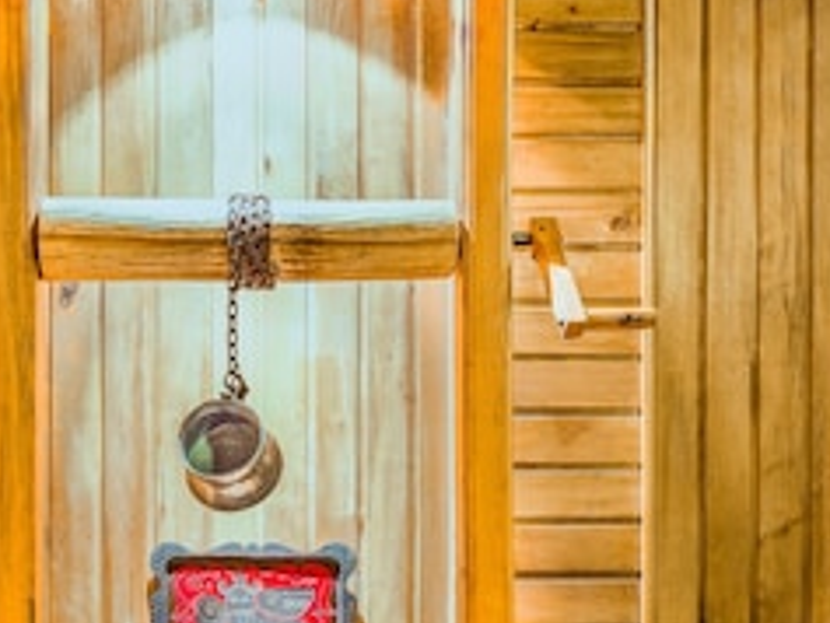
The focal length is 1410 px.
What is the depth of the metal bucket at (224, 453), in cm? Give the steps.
Edges: (230, 396), (230, 512)
True size ≈ 32.0 cm
Size in pixels = 512 − 396 = 116 px
Depth = focal length × true size / size in pixels = 1410 × 32.0 / 116 = 389.0 cm
